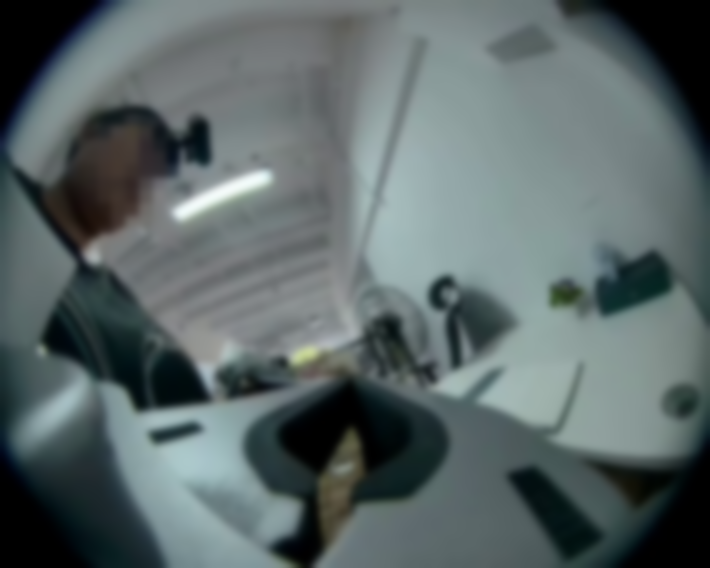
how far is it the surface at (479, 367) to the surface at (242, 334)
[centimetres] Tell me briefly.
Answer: 617 cm
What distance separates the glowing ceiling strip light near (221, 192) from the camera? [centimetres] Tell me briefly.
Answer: It's roughly 136 cm from the lens.
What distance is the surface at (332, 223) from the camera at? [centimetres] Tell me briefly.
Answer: About 320 cm from the camera.
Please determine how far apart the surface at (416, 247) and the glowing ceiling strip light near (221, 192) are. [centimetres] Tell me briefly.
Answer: approx 203 cm
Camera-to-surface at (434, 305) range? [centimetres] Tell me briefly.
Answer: Depth: 74 cm.
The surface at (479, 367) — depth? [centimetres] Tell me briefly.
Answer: Somewhere near 50 cm.
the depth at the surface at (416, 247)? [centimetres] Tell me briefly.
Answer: Depth: 123 cm.
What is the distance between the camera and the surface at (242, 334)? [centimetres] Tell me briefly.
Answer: The depth is 483 cm.
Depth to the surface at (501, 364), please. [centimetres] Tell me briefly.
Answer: 43 cm, roughly.
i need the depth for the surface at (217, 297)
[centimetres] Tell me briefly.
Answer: 386 cm or so.
